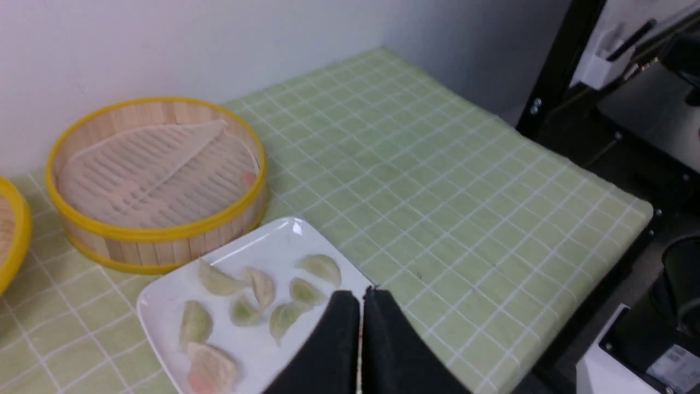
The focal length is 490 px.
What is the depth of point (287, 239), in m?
0.636
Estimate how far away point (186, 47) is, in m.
0.720
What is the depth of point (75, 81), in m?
0.637
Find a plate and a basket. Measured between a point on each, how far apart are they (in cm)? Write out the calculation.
Plate: at (270, 249), depth ≈ 62.0 cm
Basket: at (156, 168), depth ≈ 66.6 cm
Gap across the image ≈ 19.2 cm
Depth gap = 66.6 − 62.0 = 4.6 cm
Distance = √(gap across the image² + depth gap²) = √(19.2² + 4.6²) = 19.7 cm
